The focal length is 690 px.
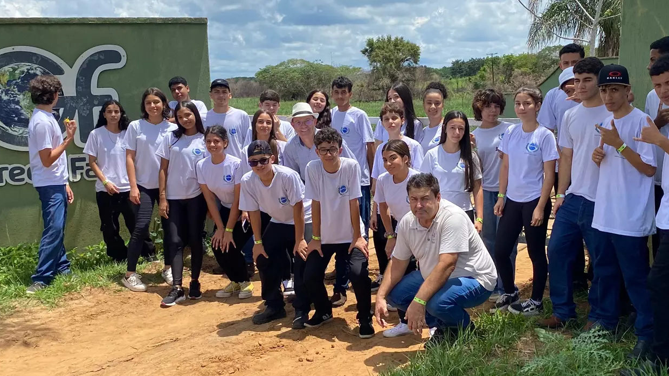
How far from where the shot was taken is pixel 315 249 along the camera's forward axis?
5.27 metres

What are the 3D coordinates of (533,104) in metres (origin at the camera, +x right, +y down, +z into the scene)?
(1.47, -0.62, 4.97)

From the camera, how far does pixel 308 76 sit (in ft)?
162

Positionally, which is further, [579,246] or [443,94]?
[443,94]

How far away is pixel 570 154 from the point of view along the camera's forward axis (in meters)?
4.59

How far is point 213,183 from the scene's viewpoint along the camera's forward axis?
20.5 feet

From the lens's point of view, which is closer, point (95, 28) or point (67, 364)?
point (67, 364)

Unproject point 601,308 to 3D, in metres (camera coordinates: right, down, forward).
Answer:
(1.73, 0.79, 4.30)

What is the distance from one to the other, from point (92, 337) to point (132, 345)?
0.47 metres

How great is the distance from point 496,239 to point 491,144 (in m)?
0.78

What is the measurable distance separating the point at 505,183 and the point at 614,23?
835 inches

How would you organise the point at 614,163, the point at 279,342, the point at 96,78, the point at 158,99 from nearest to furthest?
1. the point at 614,163
2. the point at 279,342
3. the point at 158,99
4. the point at 96,78

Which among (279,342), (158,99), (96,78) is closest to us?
(279,342)

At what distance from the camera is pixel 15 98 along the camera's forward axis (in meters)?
7.87

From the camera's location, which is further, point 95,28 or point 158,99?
point 95,28

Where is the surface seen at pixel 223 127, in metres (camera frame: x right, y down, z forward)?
(-1.00, -0.56, 6.44)

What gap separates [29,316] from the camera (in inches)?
249

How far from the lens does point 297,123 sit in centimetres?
603

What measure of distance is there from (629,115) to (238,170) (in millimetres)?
3507

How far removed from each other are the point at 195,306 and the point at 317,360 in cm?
191

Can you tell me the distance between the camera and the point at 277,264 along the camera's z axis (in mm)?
5679

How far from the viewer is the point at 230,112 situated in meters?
6.95

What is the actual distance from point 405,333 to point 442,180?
1201 mm
